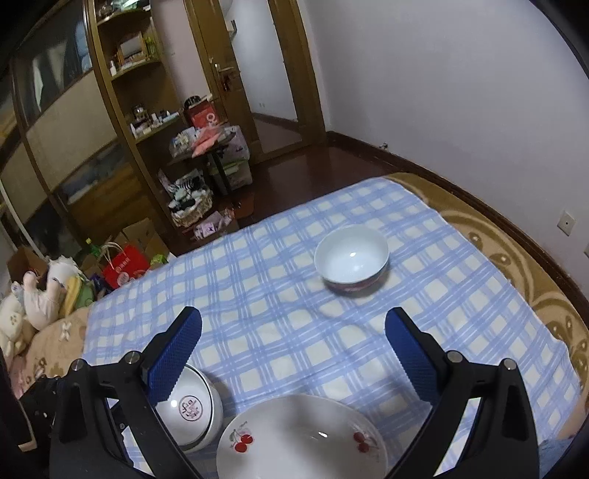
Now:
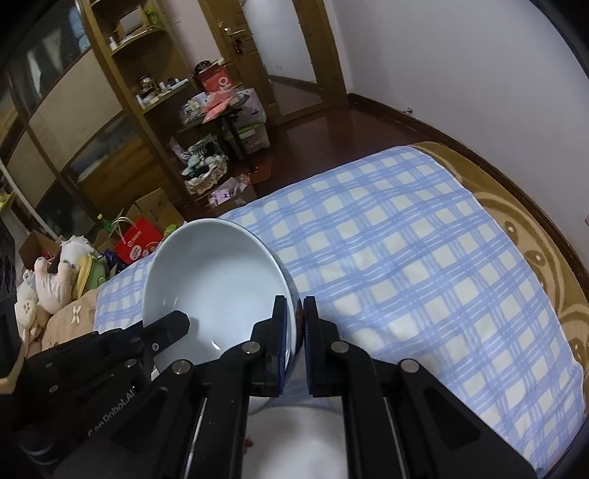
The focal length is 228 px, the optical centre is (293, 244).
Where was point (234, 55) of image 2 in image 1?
[221, 92]
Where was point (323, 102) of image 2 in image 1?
[303, 140]
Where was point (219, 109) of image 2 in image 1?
[208, 144]
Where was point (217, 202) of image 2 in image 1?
[203, 234]
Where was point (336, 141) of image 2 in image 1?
[315, 178]
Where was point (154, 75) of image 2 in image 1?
[147, 106]
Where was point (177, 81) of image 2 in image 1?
[168, 114]
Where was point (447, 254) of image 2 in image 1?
[416, 262]
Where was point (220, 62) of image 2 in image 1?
[209, 98]
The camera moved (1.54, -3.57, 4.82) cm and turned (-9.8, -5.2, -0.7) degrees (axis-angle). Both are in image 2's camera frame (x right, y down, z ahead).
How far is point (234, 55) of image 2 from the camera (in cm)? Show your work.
In image 1: (221, 92)
Lens distortion: too large to triangulate
Estimated depth ≈ 119.2 cm
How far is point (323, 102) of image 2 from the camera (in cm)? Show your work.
In image 1: (303, 140)
Lens distortion: too large to triangulate
Estimated depth ≈ 172.2 cm
